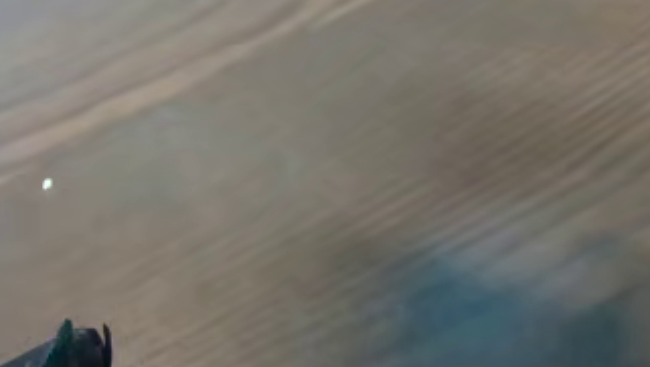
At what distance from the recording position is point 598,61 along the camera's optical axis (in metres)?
0.25

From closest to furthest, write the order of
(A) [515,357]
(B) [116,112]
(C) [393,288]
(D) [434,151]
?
1. (A) [515,357]
2. (C) [393,288]
3. (D) [434,151]
4. (B) [116,112]

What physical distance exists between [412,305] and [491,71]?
0.339 ft

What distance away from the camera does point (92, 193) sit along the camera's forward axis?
30.3 centimetres

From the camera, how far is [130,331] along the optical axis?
0.26 metres

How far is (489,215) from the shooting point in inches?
8.98

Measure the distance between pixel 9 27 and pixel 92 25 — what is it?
0.06 metres

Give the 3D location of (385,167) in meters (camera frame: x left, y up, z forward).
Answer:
(-0.024, 0.006, 0.256)

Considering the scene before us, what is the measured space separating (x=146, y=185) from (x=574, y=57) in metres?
0.19

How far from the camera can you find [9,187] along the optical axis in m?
0.32

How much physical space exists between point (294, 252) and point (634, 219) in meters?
0.12

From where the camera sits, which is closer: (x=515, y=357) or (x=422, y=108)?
(x=515, y=357)

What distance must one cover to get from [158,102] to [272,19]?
0.07 m

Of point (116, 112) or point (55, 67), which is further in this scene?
point (55, 67)

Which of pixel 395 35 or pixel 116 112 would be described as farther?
pixel 116 112

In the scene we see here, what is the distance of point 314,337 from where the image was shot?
0.23 metres

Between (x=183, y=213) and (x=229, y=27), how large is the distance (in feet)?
0.35

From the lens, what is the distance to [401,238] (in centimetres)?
23.6

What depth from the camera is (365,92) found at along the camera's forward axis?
0.921 feet

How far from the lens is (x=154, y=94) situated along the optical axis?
32.5cm

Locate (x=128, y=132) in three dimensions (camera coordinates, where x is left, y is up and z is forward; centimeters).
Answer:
(8.8, 2.4, 31.7)

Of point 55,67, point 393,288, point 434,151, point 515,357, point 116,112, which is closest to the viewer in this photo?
point 515,357

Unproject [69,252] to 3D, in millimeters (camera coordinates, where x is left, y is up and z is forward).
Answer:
(102, -27, 288)
